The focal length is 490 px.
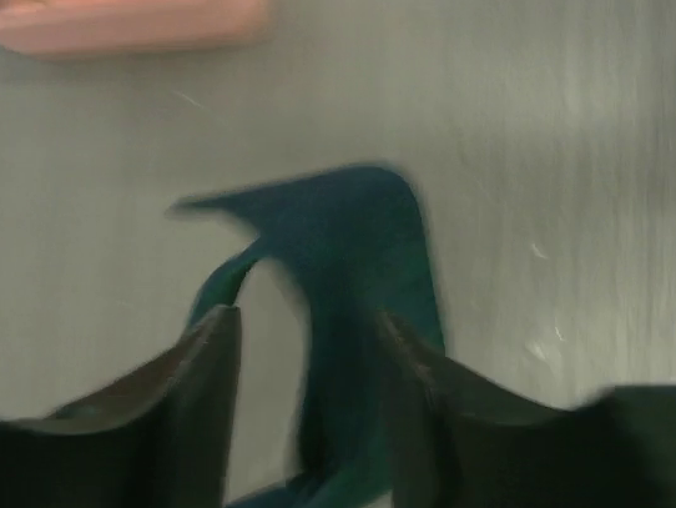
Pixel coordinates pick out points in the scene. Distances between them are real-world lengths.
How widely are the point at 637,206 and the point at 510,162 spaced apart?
0.282 feet

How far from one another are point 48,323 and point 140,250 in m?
0.140

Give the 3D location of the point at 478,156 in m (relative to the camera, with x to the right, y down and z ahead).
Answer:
(0.103, -0.072, 0.366)

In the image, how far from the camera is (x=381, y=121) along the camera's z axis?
39.6 centimetres

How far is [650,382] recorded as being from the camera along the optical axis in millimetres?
312

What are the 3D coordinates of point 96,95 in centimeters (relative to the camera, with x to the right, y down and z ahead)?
(-25.8, -16.9, 51.2)

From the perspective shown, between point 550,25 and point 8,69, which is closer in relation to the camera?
point 550,25

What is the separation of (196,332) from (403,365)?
0.052m

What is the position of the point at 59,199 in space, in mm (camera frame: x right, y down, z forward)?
(-301, -59, 514)

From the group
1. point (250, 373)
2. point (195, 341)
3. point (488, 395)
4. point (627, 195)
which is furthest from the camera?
point (250, 373)

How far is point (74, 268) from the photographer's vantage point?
49.3 centimetres

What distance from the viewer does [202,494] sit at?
97 mm

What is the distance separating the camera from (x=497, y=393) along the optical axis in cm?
8.4

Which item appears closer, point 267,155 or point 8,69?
point 267,155

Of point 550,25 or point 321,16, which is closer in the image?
point 550,25

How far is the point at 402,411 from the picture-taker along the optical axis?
0.102 m

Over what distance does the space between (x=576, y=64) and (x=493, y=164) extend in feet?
0.290

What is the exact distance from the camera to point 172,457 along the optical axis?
77 mm

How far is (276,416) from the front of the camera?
397mm

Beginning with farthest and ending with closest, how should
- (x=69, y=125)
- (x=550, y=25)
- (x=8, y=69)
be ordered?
(x=8, y=69)
(x=69, y=125)
(x=550, y=25)

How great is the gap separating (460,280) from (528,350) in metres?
0.065

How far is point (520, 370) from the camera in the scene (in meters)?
0.338

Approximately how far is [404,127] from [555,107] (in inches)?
4.25
